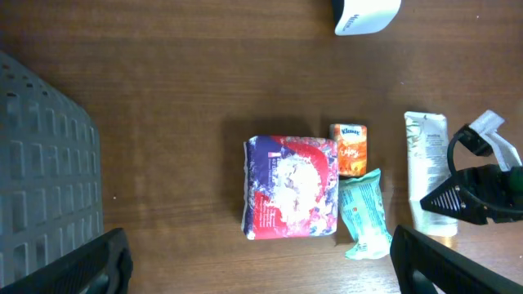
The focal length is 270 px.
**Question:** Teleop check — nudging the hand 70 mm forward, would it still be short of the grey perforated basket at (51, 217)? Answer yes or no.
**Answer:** Yes

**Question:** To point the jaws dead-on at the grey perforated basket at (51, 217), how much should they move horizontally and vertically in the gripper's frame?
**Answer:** Go 187 mm to the left and 87 mm down.

